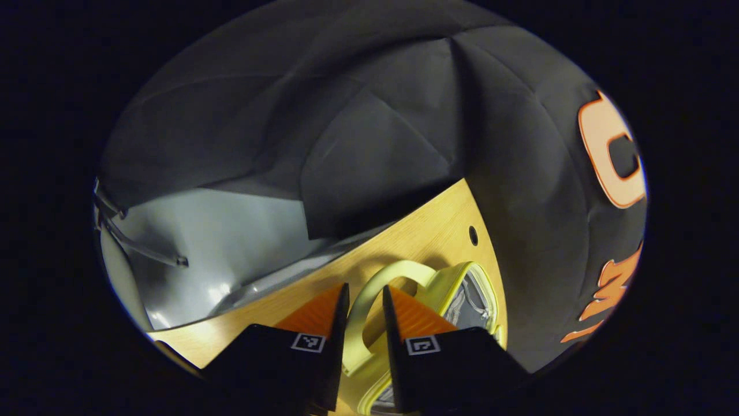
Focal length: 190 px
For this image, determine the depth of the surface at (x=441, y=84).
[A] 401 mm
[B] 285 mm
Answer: A
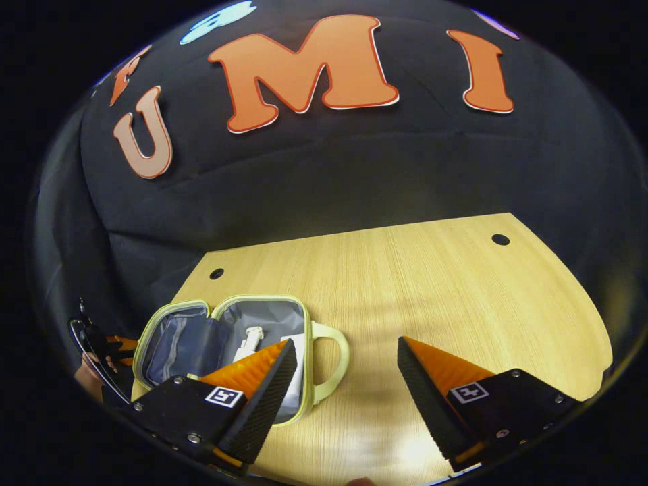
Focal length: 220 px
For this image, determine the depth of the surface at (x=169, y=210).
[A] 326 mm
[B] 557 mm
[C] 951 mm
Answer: B
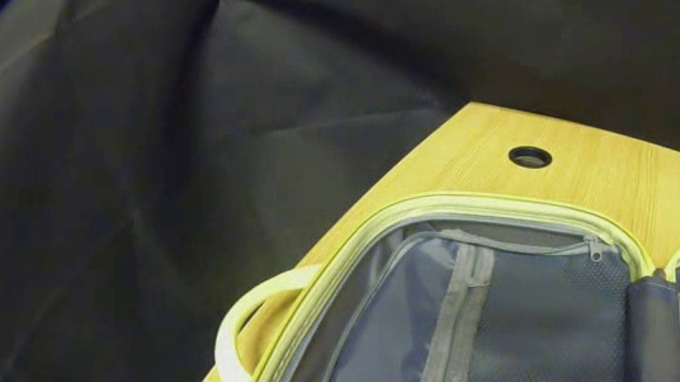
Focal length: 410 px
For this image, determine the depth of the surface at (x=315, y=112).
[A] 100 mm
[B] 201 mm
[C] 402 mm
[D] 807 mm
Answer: D
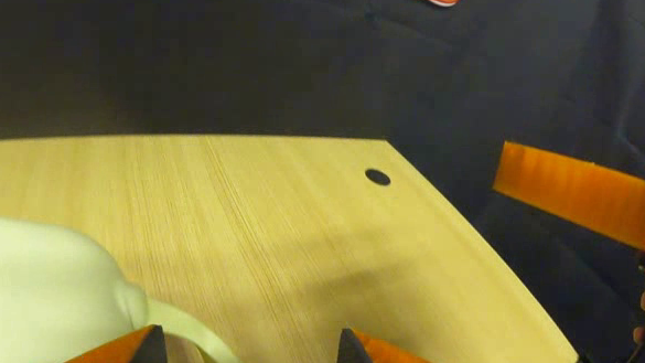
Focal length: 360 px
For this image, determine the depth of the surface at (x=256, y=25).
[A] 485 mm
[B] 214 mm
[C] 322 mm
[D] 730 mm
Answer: A
